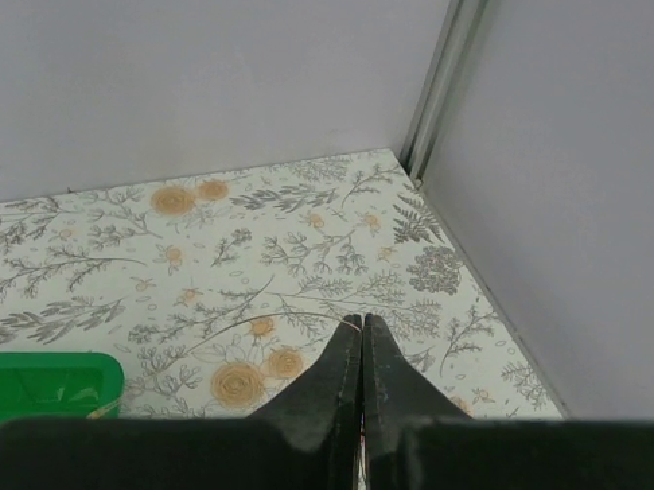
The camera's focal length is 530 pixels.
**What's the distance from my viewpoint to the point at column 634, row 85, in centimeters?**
I'd say 35.8 centimeters.

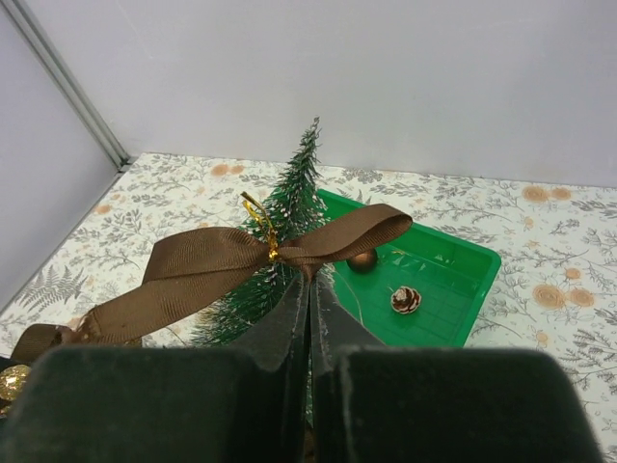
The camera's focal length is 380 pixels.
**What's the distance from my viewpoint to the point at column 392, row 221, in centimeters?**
I'd say 14.5 centimeters.

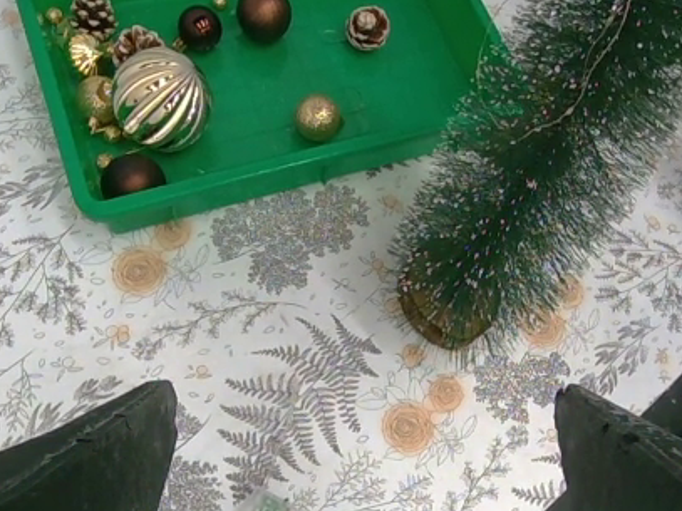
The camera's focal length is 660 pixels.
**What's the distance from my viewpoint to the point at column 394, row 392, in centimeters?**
I'd say 49.5 centimeters.

